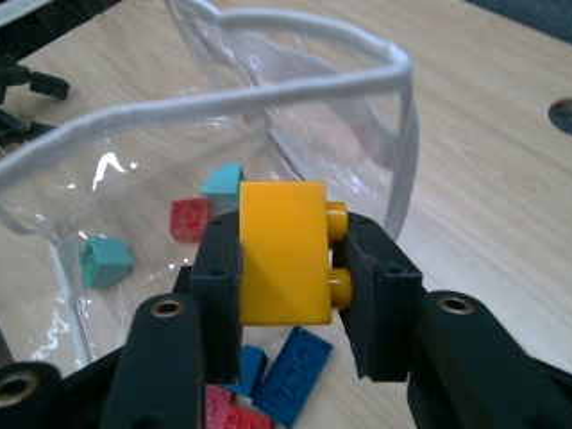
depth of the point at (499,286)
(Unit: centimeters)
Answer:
30.4 centimeters
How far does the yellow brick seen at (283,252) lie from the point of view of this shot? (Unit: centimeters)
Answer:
9.2 centimeters
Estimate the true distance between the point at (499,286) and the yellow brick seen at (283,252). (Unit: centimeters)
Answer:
27.0 centimeters
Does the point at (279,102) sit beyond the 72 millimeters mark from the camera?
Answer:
yes
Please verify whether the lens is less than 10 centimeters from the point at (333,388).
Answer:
no
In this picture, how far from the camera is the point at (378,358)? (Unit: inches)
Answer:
3.1 inches
